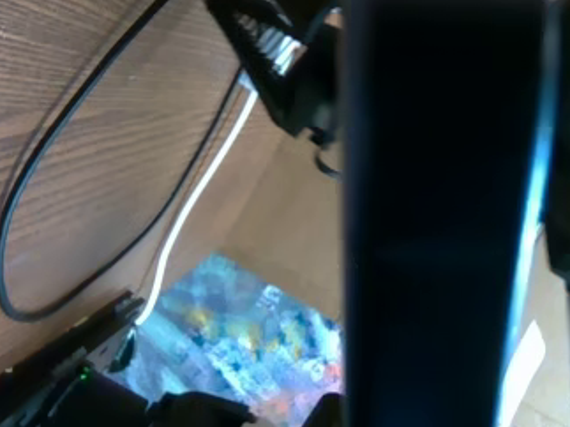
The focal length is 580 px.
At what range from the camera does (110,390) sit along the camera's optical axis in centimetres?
45.9

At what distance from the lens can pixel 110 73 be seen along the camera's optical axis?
0.315 metres

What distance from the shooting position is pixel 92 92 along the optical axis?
312 mm

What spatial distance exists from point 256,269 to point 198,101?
22.59 inches

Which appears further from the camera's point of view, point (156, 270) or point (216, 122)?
point (156, 270)

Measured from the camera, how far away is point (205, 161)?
1.928 ft

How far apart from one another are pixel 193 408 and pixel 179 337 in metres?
0.645

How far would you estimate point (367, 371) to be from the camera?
0.050 metres

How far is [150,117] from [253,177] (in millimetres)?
504

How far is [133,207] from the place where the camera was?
0.468 meters

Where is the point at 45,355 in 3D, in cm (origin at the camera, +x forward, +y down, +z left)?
(45.4, 10.5, 17.3)

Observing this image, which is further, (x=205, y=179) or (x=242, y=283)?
(x=242, y=283)

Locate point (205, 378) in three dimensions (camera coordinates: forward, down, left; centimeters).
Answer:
(107.9, 30.1, 14.0)

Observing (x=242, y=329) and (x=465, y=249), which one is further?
(x=242, y=329)

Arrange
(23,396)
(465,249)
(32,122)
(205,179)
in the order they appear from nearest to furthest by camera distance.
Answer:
(465,249) → (32,122) → (23,396) → (205,179)

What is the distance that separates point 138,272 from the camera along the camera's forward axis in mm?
592

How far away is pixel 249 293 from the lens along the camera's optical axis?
1027 millimetres

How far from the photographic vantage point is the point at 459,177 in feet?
0.132

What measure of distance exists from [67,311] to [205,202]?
0.833 ft

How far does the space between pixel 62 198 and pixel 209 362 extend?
2.533 ft

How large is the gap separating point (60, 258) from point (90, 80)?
14.1 centimetres

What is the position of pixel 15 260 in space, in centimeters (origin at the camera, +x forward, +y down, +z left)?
(33.9, 2.6, 14.5)

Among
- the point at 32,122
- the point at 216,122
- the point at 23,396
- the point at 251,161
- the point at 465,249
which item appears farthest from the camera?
the point at 251,161
